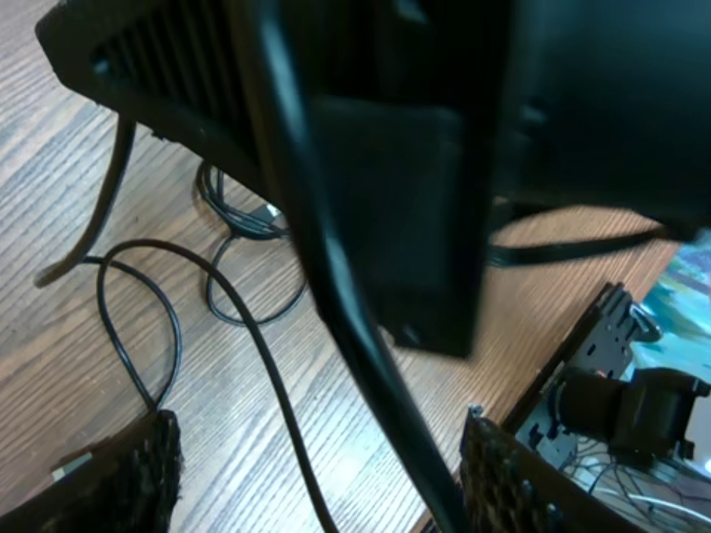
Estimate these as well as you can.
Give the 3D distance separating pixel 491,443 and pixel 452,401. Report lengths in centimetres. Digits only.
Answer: 41.7
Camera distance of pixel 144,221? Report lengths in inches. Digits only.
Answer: 14.1
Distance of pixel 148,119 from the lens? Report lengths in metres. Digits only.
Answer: 0.107
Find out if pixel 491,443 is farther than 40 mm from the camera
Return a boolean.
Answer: true
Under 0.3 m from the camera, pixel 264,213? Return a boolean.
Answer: false
